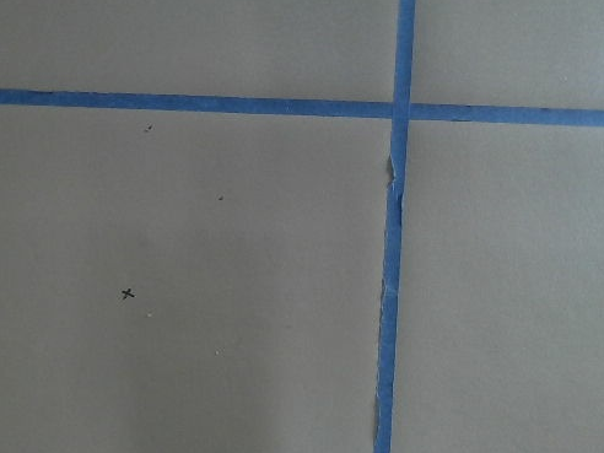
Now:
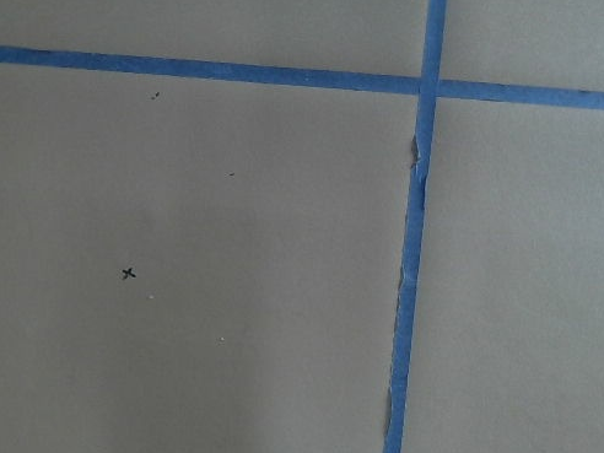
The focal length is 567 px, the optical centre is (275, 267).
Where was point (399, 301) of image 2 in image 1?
[382, 311]
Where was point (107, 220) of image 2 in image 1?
[106, 245]
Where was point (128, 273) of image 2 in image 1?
[127, 293]
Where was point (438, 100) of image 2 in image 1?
[410, 122]
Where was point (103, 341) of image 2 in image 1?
[106, 359]
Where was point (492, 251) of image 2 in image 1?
[468, 261]
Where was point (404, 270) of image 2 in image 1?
[385, 282]
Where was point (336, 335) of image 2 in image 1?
[324, 346]
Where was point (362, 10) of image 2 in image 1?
[336, 43]
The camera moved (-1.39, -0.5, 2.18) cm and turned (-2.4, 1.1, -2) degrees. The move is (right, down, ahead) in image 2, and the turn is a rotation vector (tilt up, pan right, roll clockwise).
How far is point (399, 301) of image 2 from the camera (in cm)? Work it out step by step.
In image 1: (382, 311)
Lens distortion: small
With the camera's turn undone = (382, 311) rotated by (2.4, -1.1, 2) degrees = (369, 291)
Parallax in x = 369 - 399 = -30 px
Pixels from centre = 369 - 275 = 94 px
Depth = (focal length · move right - pixels from centre · move ahead) / parallax = (567 · (-1.39) - 94 · 2.18) / (-30) = (-788.13 - 204.92) / (-30) = -993.05 / (-30) = 33.1 cm
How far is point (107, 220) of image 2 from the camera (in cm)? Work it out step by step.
In image 1: (106, 245)
Lens distortion: small
With the camera's turn undone = (106, 245) rotated by (2.4, -1.1, 2) degrees = (95, 215)
Parallax in x = 95 - 107 = -12 px
Pixels from centre = 95 - 275 = -180 px
Depth = (focal length · move right - pixels from centre · move ahead) / parallax = (567 · (-1.39) - (-180) · 2.18) / (-12) = (-788.13 - (-392.4)) / (-12) = -395.73 / (-12) = 33.0 cm
